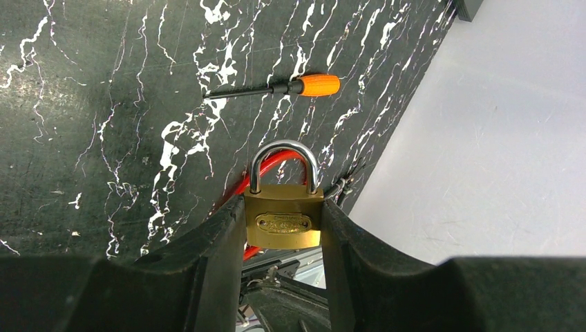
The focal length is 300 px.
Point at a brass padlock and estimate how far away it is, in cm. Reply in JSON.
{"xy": [281, 205], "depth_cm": 13.3}
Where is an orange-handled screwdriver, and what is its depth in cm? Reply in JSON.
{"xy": [320, 84], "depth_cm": 36.5}
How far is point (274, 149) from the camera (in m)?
0.128
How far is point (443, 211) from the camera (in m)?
0.639
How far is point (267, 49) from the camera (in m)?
0.311
